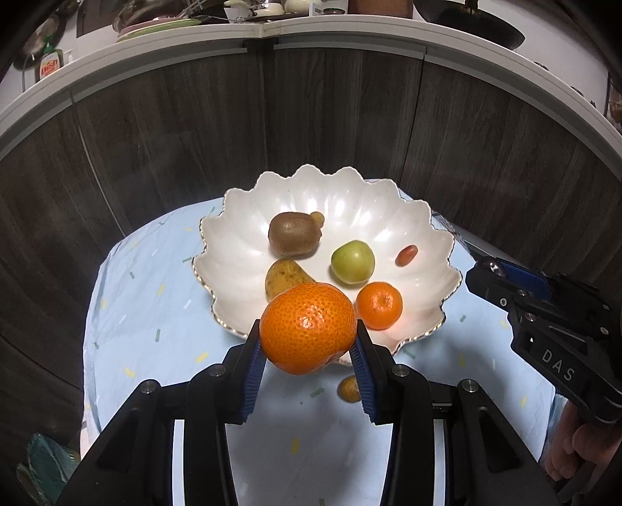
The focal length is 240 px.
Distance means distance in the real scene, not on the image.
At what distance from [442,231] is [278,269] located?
0.641 ft

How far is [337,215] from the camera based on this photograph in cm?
33.9

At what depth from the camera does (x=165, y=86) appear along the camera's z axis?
291 millimetres

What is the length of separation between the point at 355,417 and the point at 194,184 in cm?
53.4

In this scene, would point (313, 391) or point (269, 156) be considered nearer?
point (313, 391)

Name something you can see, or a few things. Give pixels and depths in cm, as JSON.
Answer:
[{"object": "white scalloped bowl", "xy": [241, 249], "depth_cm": 28.4}, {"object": "light blue cloth", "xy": [147, 296], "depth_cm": 25.2}, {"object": "small yellow-brown fruit", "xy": [348, 389], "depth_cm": 18.0}]

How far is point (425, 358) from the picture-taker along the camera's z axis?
21.4cm

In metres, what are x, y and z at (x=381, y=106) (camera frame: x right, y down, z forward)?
(0.141, -0.302, 0.371)

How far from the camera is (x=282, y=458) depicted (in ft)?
0.503

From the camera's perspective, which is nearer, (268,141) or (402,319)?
(402,319)

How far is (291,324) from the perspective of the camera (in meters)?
0.088

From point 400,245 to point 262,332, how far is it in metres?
0.254

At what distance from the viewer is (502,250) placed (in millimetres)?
385

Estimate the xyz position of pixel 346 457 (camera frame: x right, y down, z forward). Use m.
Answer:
(0.034, 0.166, 0.154)

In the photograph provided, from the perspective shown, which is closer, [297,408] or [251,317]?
[297,408]

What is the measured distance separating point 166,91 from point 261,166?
363 millimetres

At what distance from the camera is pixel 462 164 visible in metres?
0.348

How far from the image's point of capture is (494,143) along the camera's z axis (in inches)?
10.98
